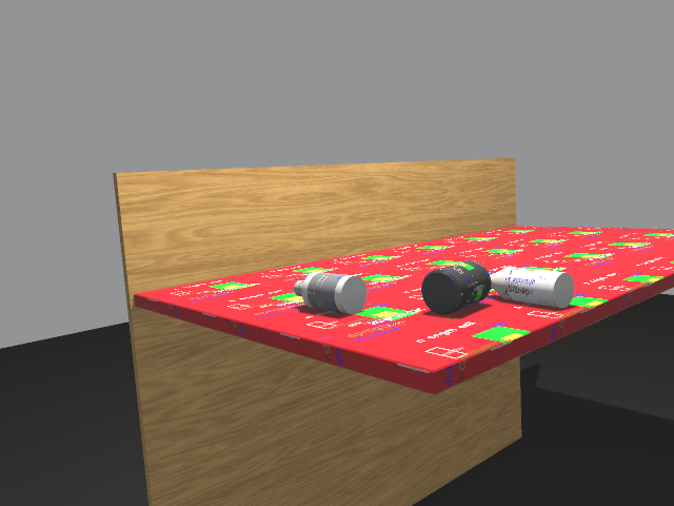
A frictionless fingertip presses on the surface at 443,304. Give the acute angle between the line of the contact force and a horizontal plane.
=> 0°
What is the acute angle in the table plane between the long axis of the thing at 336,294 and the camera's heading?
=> 45°
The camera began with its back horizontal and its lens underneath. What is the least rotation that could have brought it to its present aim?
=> 83°
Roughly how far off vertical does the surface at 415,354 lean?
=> 90°
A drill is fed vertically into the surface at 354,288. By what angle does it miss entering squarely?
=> 90°
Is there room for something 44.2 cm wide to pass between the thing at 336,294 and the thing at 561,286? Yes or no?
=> no
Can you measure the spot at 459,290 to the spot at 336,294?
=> 20.0 cm
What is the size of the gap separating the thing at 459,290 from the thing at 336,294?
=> 9.7 cm
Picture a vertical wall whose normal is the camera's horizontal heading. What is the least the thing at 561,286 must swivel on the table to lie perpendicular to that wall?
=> 34°
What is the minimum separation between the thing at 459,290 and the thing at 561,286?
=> 2.1 cm
